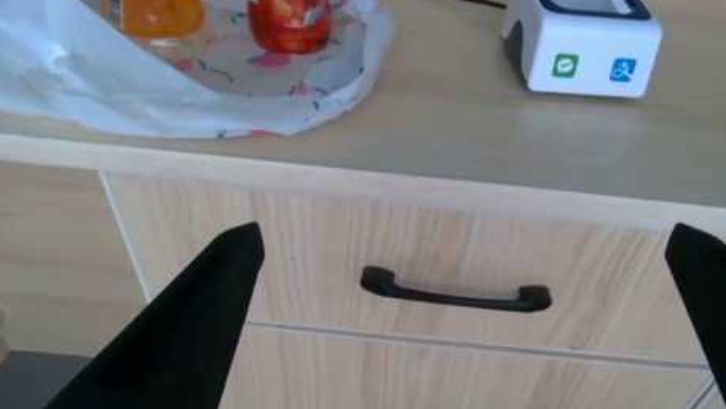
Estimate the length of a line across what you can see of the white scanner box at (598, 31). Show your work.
Real span ≈ 12.6 cm
Endpoints: (503, 24), (660, 37)
Apparent span = √((660 − 503)² + (37 − 24)²) = 158 px
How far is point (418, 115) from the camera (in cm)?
35.7
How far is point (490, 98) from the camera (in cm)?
38.8
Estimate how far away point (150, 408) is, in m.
0.078
